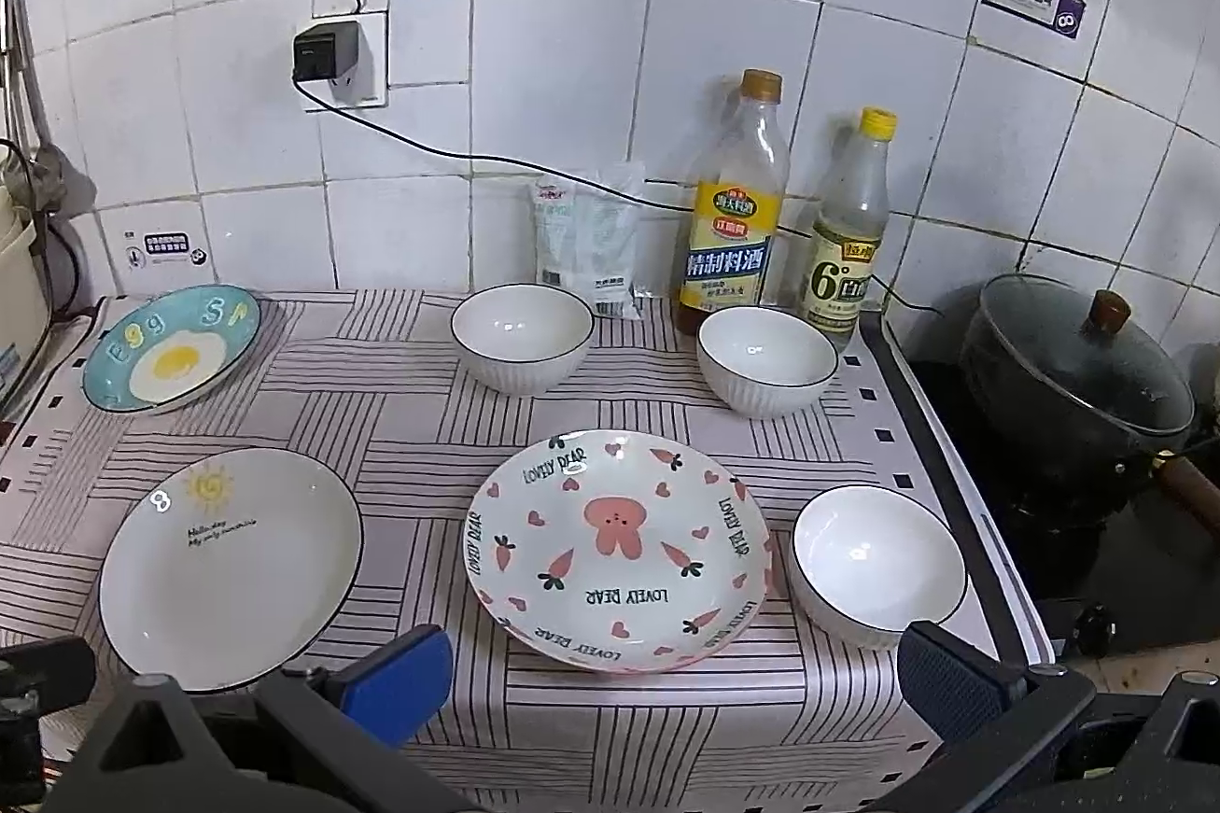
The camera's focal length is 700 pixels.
In relation to the white sun plate at column 231, row 565, is the lidded black pot at column 1081, row 387 right or left in the image?
Answer: right
relative to the pink rabbit plate at column 619, row 551, is the lidded black pot at column 1081, row 387 left or right in the picture?
Answer: right
what move in the camera's directions, left/right, up/down and forward/back, gets the bag at column 591, row 238 to where the white sun plate at column 231, row 565 is?
Answer: left 236 mm, down 283 mm and back 201 mm
With an aperture of 100 mm, is the gripper too narrow for the pink rabbit plate at column 619, row 551? (yes/no)
Answer: yes
Horizontal direction for moving the bag at column 591, row 238 to the blue egg plate at column 173, row 361? (left/right)
Answer: left
